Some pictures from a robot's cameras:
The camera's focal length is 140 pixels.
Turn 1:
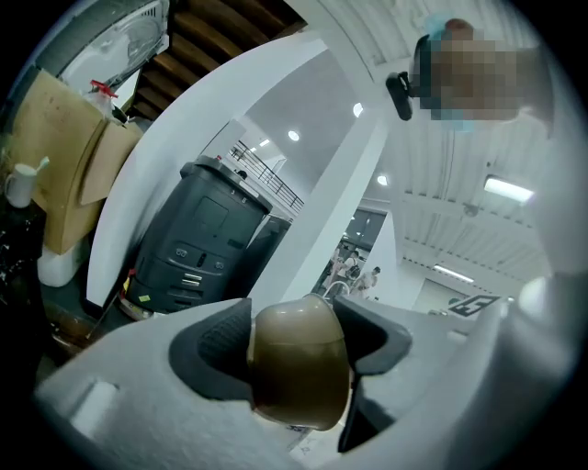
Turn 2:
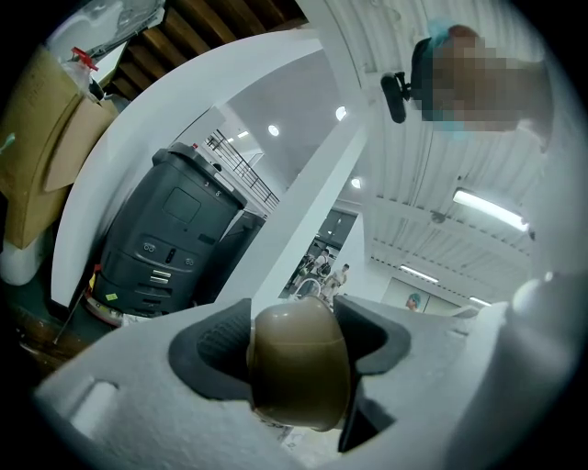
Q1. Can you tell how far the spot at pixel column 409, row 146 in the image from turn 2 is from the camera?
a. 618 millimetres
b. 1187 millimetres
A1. b

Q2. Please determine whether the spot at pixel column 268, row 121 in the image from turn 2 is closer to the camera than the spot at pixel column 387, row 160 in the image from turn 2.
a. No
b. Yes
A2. a

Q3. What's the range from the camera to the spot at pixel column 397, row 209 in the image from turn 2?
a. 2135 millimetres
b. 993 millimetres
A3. a

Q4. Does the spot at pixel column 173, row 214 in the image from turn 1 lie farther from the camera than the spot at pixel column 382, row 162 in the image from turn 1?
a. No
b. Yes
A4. a

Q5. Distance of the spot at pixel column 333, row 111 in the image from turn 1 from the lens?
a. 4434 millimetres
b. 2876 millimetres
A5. b

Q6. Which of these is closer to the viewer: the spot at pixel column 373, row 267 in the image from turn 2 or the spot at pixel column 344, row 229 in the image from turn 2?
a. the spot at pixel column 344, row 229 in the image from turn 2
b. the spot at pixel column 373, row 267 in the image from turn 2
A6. b

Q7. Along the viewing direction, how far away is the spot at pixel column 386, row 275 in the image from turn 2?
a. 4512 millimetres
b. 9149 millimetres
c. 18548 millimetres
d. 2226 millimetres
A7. a

